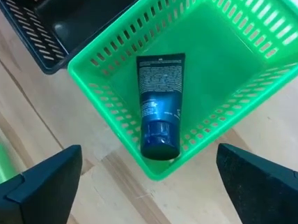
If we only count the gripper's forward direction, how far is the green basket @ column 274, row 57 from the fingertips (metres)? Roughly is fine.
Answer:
0.10 metres
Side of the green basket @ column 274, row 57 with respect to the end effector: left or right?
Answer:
right
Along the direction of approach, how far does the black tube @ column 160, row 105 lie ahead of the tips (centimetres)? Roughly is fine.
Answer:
7 centimetres
